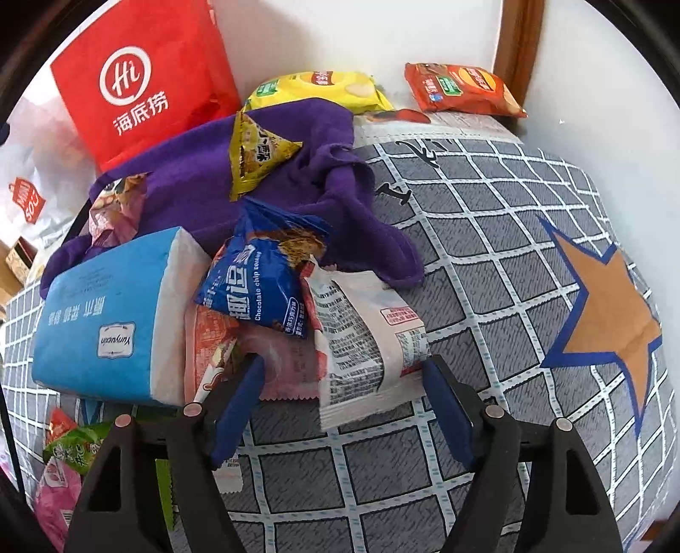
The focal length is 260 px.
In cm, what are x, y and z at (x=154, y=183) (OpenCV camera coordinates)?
(-23.1, -12.9, 23.5)

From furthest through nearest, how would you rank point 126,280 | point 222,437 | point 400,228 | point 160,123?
point 160,123 → point 400,228 → point 126,280 → point 222,437

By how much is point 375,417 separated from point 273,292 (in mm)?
74

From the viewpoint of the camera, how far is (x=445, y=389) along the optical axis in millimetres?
82

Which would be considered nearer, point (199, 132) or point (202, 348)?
point (202, 348)

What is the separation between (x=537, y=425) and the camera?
0.06 meters

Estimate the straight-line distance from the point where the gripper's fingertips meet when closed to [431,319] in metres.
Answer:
0.05

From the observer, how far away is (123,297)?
87 millimetres

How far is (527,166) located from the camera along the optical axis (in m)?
0.21

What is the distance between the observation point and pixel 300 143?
0.728ft

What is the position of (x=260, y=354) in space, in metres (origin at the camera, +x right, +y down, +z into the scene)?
(-0.036, 0.027, 0.104)

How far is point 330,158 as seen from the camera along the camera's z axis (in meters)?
0.15

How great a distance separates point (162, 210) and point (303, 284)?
199 mm

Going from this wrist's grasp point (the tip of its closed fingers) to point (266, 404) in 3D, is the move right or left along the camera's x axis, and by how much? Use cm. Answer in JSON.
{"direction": "left", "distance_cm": 4.1}

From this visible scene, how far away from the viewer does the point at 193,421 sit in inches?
2.43

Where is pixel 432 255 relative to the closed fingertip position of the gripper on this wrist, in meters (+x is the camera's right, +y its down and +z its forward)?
(0.051, -0.057, 0.024)

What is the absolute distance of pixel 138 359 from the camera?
7.6cm

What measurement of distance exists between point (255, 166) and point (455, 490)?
0.25 m

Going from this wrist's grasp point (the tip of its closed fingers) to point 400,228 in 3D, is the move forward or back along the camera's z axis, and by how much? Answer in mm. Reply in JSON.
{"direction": "forward", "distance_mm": 37}

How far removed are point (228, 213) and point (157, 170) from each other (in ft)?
0.62

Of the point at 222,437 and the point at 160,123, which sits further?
the point at 160,123

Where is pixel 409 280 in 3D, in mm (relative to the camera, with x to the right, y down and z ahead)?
(35, -5, 145)

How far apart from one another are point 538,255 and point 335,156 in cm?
15.8

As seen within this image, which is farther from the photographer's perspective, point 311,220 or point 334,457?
point 311,220

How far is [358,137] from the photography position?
0.760 ft

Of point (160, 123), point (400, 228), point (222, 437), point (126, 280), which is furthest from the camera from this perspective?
point (160, 123)

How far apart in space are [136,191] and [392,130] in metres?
0.26
